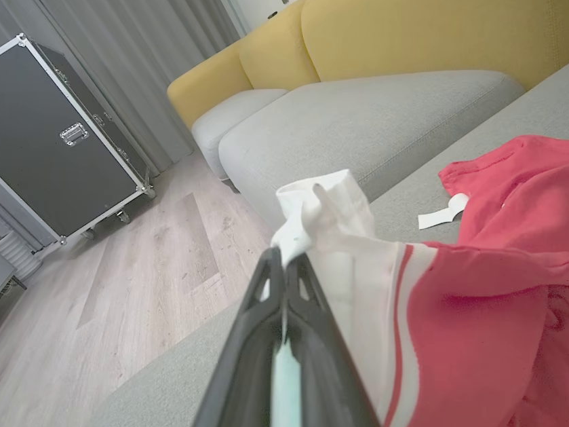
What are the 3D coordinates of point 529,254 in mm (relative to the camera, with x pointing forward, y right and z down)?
(159, 120, 20)

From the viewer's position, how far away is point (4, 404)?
1.223 meters

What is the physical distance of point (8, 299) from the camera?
7.943 ft

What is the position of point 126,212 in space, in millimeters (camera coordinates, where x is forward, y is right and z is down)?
(2716, -1298, -5)

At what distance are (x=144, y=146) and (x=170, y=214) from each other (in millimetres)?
1553

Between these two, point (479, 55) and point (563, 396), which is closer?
point (563, 396)

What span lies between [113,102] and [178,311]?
9.016 ft

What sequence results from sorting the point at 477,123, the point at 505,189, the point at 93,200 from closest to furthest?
the point at 505,189 → the point at 477,123 → the point at 93,200

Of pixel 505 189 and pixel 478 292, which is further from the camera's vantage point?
pixel 505 189

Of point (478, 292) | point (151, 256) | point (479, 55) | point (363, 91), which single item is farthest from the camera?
point (151, 256)

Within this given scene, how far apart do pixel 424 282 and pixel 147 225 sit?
7.366 ft

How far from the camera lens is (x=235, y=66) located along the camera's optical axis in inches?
102.22

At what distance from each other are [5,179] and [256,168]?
208.8 centimetres

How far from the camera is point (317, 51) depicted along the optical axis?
1.491 metres

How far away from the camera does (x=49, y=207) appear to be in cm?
224.6

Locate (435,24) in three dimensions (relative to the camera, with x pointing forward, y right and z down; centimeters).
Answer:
(85.2, 38.1, -47.9)

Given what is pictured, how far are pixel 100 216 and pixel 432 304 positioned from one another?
8.613 ft

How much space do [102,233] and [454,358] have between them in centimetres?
288.5

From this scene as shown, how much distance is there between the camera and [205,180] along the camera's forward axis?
2.374 meters

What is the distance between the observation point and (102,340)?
4.144 ft

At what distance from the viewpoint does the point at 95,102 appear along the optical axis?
2764mm

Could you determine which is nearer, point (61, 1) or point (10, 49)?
point (10, 49)

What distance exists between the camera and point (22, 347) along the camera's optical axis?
1.590 m
